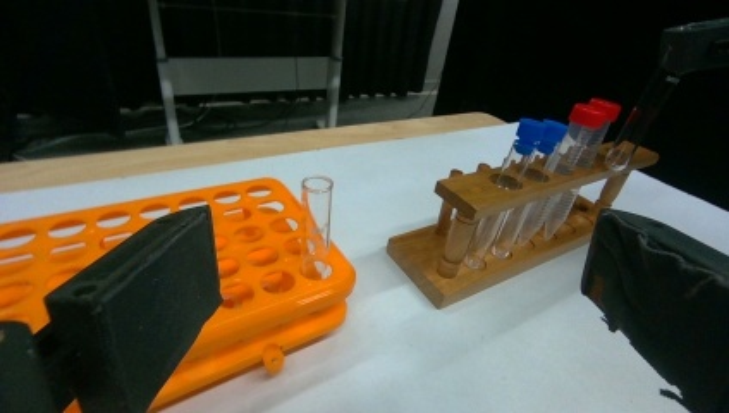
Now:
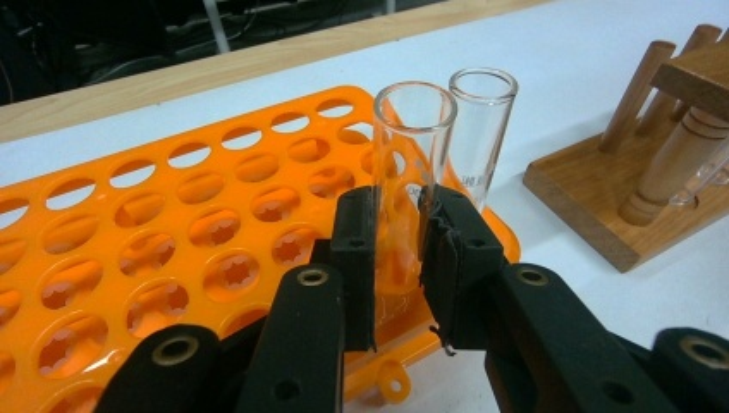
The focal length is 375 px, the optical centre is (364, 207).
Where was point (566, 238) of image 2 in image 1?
[408, 287]
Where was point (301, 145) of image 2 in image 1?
[233, 211]
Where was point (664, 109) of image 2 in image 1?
hidden
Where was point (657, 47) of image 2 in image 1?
[453, 173]
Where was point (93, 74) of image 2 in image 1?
[31, 143]
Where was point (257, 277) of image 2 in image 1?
hidden
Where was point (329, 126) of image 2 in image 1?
[253, 202]
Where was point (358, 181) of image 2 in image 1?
[266, 234]
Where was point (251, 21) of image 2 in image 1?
[205, 114]
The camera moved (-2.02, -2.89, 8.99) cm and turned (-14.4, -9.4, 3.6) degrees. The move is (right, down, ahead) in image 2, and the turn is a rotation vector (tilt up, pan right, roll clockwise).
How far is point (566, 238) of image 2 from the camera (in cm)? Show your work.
Match in image 1: (408, 287)
Lens distortion: small
With the camera's turn undone = (408, 287) rotated by (14.4, 9.4, -3.6) degrees = (473, 188)
Shift in x = 473 − 566 = -93 px
Pixels from centre = 473 − 364 = 109 px
Depth = (focal length × move right − pixels from centre × move ahead) / shift = (375 × (-2.02) − 109 × 8.99) / (-93) = (-757.5 − 979.91) / (-93) = -1737.41 / (-93) = 18.7 cm
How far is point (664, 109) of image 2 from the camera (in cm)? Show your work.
Match in image 1: hidden, so can't triangulate
Depth by eye ≈ 20.1 cm
